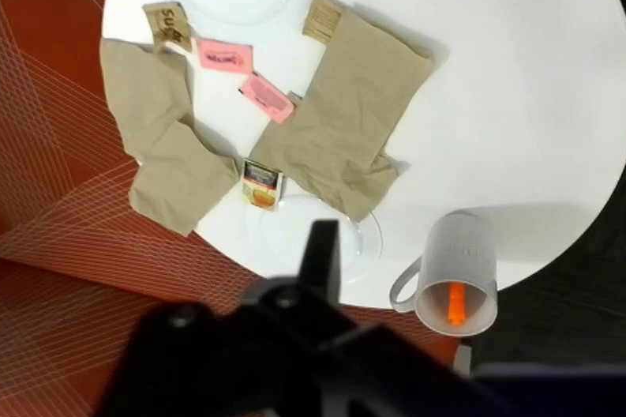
Is the tea packet small enough across to fit a 2.6 centimeters opening?
a: Yes
b: No
b
The orange-red marker located at [456, 303] and the smaller plate located at [371, 246]: distance?
a: 24.8 centimeters
b: 8.7 centimeters
c: 14.7 centimeters
d: 41.8 centimeters
c
